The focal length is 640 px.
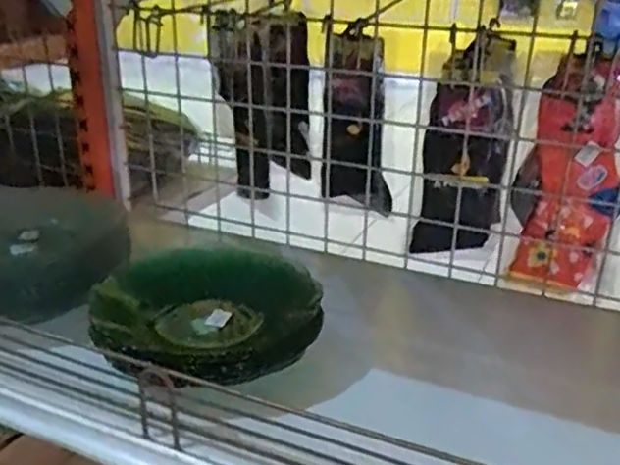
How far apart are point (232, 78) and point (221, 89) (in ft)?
0.064

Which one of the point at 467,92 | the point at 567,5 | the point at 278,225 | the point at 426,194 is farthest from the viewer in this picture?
the point at 278,225

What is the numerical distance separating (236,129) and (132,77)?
147 mm

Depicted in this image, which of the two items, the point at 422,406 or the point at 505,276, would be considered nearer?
the point at 422,406

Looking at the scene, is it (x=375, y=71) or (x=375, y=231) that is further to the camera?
(x=375, y=231)

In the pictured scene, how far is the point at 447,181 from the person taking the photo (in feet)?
2.243

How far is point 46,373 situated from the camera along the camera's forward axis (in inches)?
19.57

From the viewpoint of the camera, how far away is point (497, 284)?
69.4 centimetres

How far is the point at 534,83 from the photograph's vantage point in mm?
617

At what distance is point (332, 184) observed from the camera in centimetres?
75.6

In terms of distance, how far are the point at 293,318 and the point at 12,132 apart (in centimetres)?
65.5

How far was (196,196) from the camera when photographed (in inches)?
43.56

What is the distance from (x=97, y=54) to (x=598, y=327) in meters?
0.661

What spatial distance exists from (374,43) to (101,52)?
35.5 centimetres

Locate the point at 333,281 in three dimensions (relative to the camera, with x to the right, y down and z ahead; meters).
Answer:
(0.025, 0.053, 0.703)

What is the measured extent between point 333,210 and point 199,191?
41.0 cm

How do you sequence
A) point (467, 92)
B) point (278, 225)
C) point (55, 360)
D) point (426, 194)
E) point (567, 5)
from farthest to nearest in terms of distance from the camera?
point (278, 225) > point (426, 194) > point (467, 92) > point (567, 5) > point (55, 360)

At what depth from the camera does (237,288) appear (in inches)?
22.45

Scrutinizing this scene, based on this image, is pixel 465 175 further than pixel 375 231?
No

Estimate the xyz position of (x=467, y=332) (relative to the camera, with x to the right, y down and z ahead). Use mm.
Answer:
(157, 99, 639)

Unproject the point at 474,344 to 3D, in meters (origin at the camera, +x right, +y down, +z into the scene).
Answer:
(0.159, 0.108, 0.619)

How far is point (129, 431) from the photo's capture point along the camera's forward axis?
468 millimetres

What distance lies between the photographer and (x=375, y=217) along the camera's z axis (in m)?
0.739
